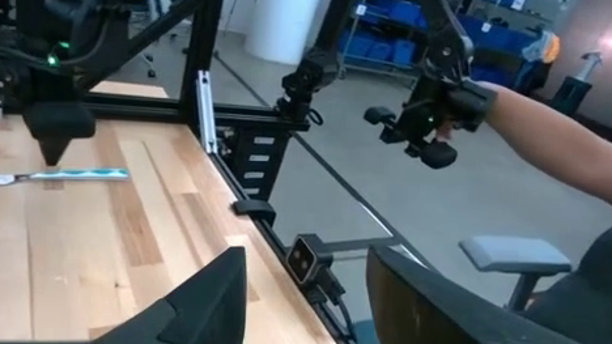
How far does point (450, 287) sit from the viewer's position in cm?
8.1

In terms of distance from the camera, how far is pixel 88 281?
0.401 meters

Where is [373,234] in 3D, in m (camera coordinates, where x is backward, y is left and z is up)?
(-2.373, -0.367, -0.350)

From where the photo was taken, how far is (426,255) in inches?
91.89

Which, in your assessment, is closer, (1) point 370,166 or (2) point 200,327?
(2) point 200,327

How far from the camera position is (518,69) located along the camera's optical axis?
16.723 feet

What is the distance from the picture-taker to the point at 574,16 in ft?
15.537

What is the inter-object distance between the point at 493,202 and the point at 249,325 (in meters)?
3.243

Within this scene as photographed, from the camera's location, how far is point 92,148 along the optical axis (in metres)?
0.619

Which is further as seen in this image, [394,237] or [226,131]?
[394,237]

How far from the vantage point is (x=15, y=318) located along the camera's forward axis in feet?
1.116

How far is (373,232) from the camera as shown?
240.1 cm

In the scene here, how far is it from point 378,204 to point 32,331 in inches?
96.36

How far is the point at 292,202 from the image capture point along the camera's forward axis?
7.875ft

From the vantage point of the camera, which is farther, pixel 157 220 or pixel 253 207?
pixel 253 207

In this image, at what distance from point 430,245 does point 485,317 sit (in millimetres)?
2502

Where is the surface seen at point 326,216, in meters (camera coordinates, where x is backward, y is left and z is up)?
(-2.383, -0.108, -0.251)

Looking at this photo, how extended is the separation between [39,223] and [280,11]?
4.204 m

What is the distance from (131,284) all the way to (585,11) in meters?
5.529

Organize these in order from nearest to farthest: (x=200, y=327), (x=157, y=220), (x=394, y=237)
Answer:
(x=200, y=327) → (x=157, y=220) → (x=394, y=237)

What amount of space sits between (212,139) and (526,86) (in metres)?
5.199

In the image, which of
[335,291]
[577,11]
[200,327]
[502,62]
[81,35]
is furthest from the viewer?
[502,62]

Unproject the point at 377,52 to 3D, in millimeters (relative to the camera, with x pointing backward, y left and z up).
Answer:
(-5048, -810, 1371)
